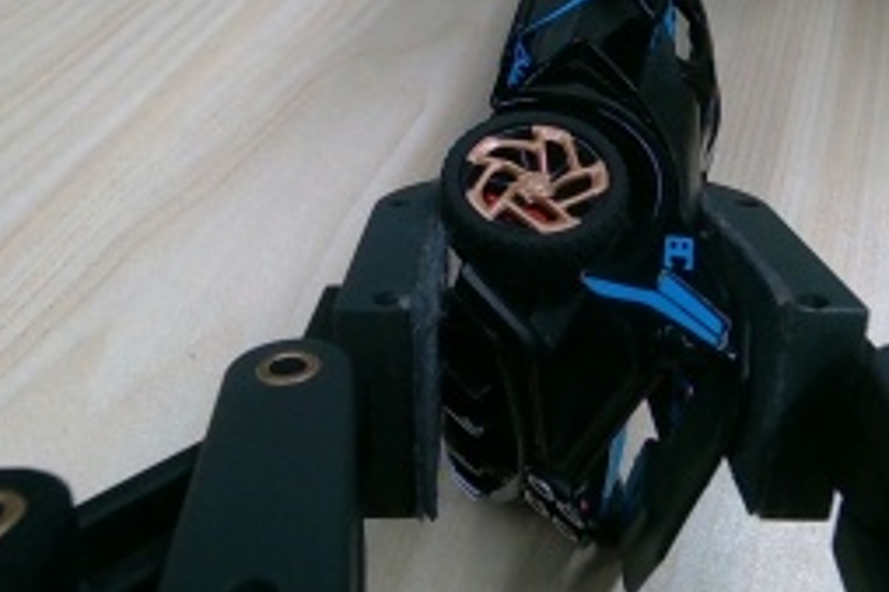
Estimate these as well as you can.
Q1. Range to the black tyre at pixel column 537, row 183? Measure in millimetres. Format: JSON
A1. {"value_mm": 79}

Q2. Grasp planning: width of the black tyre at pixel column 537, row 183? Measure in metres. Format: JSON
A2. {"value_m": 0.019}

